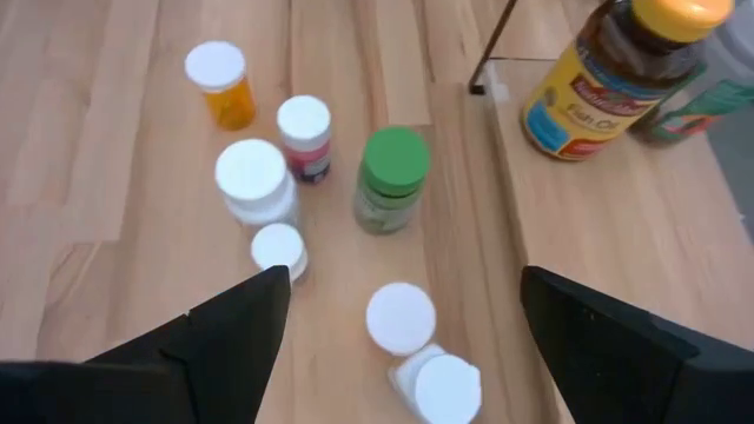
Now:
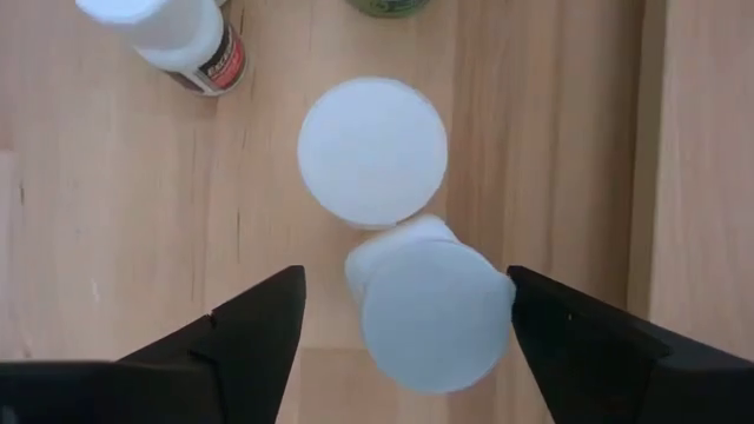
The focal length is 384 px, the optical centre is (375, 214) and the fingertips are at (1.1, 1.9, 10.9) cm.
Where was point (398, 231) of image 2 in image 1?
[418, 354]
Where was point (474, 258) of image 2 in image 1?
[458, 361]
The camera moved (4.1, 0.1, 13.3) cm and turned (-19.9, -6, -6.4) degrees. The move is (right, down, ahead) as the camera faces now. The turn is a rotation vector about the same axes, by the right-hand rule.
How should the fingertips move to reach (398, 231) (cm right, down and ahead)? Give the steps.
In image 1: (418, 354)
Lens distortion: small
Corrected for the turn = (418, 354) rotated by (19.9, 6, 6.4) degrees = (448, 222)
Disparity in x = 448 - 398 = 50 px
Pixels from centre = 448 - 375 = 73 px
Depth = (focal length * move right - pixels from centre * move ahead) / disparity = (384 * 4.1 - 73 * 13.3) / 50 = (1574.4 - 970.9) / 50 = 603.5 / 50 = 12.1 cm
Right of the camera = (x - centre x) * depth / focal length = (398 - 375) * 12.1 / 384 = 0.7 cm
Down from the camera = (y - centre y) * depth / focal length = (231 - 214) * 12.1 / 384 = 0.5 cm
From the fingertips = (right, down, depth) - fingertips = (0.7, 0.5, 12.1) - (1.1, 1.9, 10.9) = (-0.4, -1.4, 1.2) cm
Would the fingertips close on that exact spot? maybe
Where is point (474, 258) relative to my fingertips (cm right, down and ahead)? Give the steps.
In image 1: (458, 361)
Lens distortion: small
Corrected for the turn = (458, 361) rotated by (19.9, 6, 6.4) degrees = (485, 233)
Disparity in y = 233 - 258 = -25 px
Pixels from centre = 233 - 214 = 19 px
Depth = (focal length * move down - pixels from centre * move ahead) / disparity = (384 * 0.1 - 19 * 13.3) / (-25) = (38.4 - 252.7) / (-25) = -214.3 / (-25) = 8.6 cm
Right of the camera = (x - centre x) * depth / focal length = (474 - 375) * 8.6 / 384 = 2.2 cm
Down from the camera = (y - centre y) * depth / focal length = (258 - 214) * 8.6 / 384 = 1.0 cm
From the fingertips = (right, down, depth) - fingertips = (2.2, 1.0, 8.6) - (1.1, 1.9, 10.9) = (1.1, -0.9, -2.3) cm
Would the fingertips close on that exact spot? maybe
